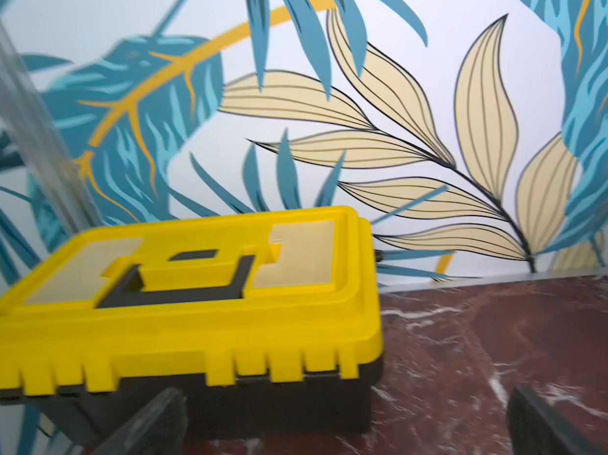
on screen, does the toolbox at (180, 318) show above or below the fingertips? Above.
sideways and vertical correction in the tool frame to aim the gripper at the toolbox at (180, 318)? 12.8 cm to the left and 9.6 cm down.
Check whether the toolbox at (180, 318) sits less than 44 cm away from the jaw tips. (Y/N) Y.
